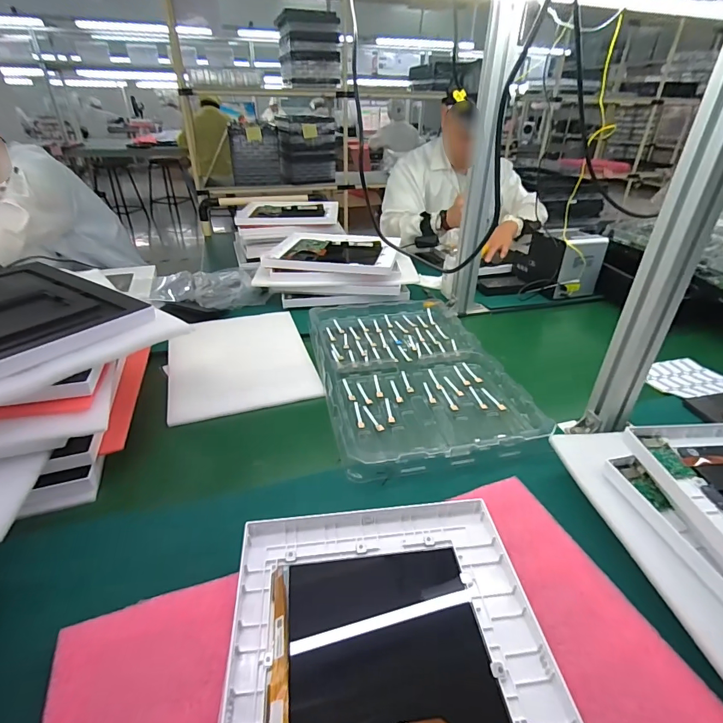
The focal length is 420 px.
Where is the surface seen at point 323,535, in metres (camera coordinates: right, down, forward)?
(-0.040, 0.182, 0.435)

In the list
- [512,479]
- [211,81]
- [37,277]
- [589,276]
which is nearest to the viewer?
[512,479]

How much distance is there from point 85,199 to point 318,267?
71.4cm

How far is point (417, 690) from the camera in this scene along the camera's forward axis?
0.878 meters

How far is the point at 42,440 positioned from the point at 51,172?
84.9 centimetres

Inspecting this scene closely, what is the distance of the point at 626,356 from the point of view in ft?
1.804

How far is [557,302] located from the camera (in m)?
1.039

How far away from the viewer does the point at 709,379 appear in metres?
0.751

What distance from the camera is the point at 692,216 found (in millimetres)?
445

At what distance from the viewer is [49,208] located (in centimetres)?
96.8

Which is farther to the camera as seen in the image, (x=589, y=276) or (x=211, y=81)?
(x=211, y=81)

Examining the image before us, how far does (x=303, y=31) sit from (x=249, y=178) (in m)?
0.831

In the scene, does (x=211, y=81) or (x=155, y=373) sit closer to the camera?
(x=155, y=373)

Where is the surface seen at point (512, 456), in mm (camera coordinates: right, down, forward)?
(201, 126, 555)

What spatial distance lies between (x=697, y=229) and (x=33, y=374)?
2.484ft

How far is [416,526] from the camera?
44.7cm

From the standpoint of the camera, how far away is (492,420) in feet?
2.099

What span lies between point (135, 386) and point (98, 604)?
0.297 metres

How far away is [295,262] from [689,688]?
90.1cm

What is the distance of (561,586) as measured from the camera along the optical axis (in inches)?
15.86

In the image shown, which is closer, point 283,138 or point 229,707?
point 229,707

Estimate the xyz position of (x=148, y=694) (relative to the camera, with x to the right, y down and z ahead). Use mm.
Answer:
(-168, 264, 330)

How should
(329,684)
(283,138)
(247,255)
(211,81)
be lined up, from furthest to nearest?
(283,138), (211,81), (247,255), (329,684)
